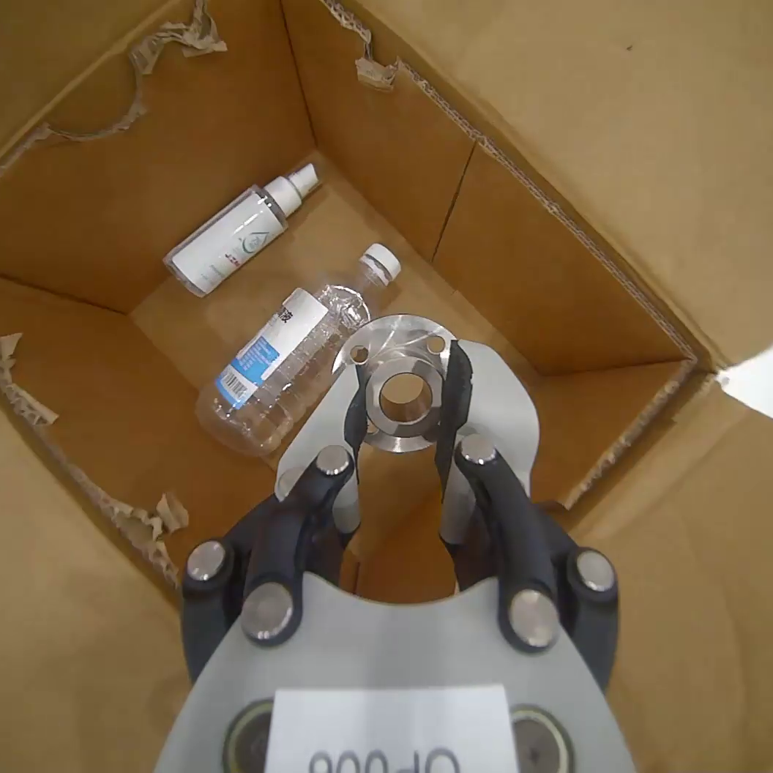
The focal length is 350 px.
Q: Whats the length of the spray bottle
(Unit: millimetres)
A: ~139 millimetres.
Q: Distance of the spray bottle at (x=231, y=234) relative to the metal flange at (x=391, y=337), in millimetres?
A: ~213 millimetres.
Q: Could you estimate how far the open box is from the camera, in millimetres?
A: ~178 millimetres.
